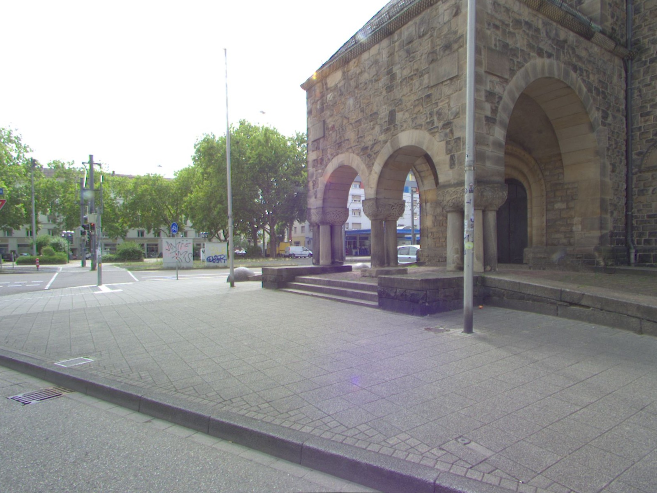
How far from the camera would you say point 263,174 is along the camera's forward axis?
220 ft

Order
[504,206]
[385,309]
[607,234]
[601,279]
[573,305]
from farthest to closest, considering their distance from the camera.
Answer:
[607,234], [601,279], [504,206], [385,309], [573,305]

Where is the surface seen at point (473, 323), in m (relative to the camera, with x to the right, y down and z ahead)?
(2.16, 1.10, 5.94)

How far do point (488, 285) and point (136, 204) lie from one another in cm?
8082

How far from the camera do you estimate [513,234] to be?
1438cm

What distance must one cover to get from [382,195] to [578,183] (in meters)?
5.82

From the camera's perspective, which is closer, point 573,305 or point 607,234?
point 573,305

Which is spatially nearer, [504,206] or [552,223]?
[504,206]

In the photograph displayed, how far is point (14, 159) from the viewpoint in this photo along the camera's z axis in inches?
2840

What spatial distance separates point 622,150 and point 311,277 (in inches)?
388

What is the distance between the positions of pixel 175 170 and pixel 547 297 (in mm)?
80664

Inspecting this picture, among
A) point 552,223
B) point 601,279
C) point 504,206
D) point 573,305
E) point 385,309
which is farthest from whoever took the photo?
point 552,223

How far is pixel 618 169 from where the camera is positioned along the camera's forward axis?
37.8ft

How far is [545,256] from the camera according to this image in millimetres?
12274

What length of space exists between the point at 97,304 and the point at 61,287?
8.85 meters

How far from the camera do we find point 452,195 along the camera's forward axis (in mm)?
8663

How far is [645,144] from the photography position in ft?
38.2

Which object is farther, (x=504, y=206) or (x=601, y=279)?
(x=601, y=279)

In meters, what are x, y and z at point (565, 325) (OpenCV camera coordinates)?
(3.75, 1.20, 6.30)

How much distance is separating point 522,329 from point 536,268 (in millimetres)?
7420

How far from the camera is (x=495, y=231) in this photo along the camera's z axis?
8.65 metres

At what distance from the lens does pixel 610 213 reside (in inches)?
446

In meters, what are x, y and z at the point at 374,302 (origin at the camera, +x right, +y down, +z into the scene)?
(1.00, 1.17, 8.67)
